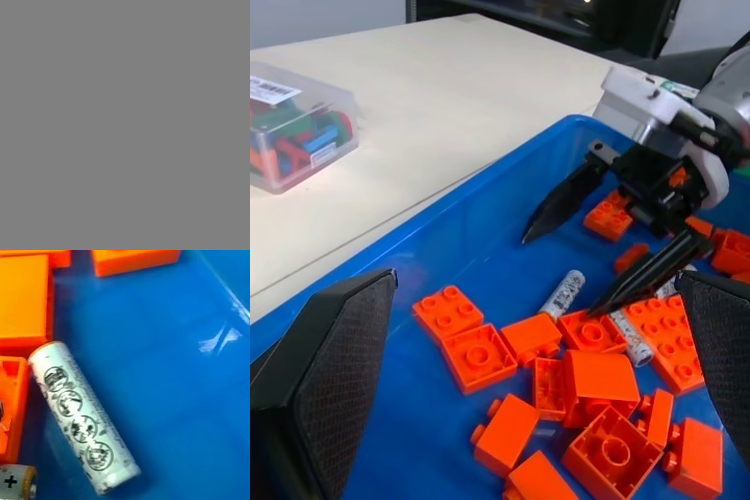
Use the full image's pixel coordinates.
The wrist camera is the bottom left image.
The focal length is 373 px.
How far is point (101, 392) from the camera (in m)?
0.13
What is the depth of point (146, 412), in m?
0.12
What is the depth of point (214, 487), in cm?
11.2
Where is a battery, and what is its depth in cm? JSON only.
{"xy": [84, 416], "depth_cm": 11.4}
